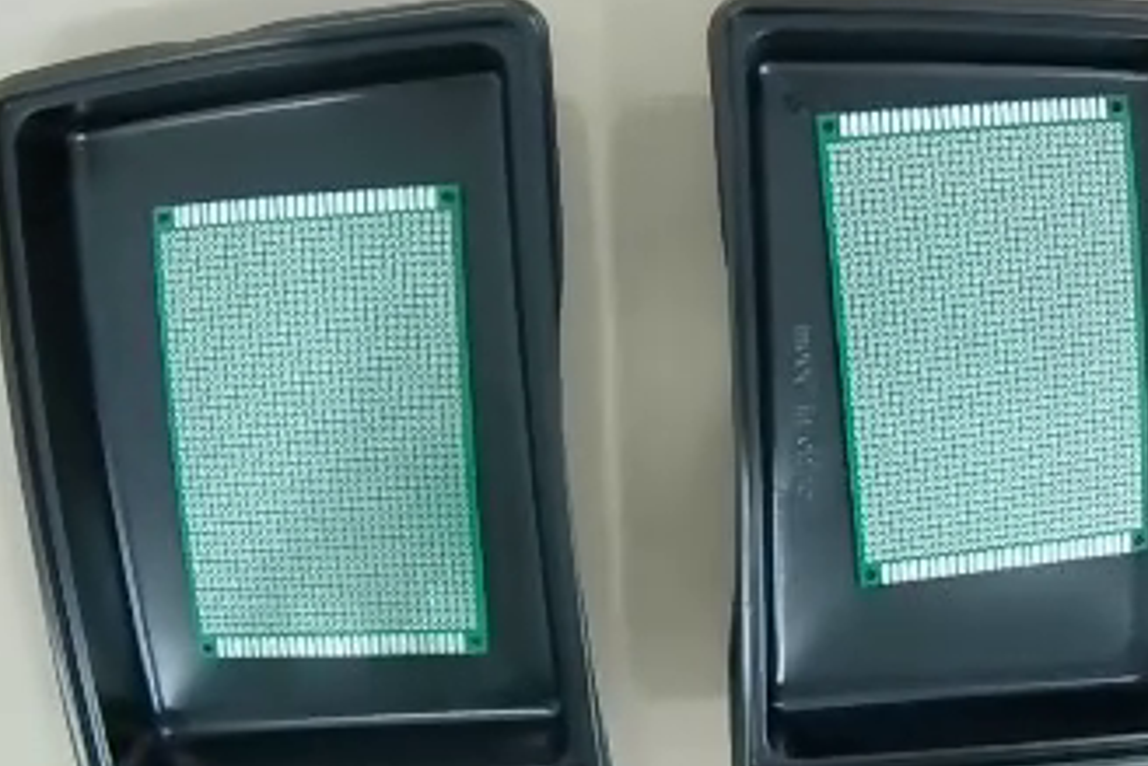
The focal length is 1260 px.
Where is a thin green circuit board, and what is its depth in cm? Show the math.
Pixel: (985, 229)
Endpoints: (972, 105), (1011, 569)
Apparent size = sqrt((1011 - 972)^2 + (569 - 105)^2) = 466 px
True size: about 12.0 cm
Depth = focal length * true size / apparent size = 1260 * 12.0 / 466 = 32.4 cm
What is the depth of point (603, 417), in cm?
31.1
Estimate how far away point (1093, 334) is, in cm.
30.9
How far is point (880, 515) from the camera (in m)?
0.321
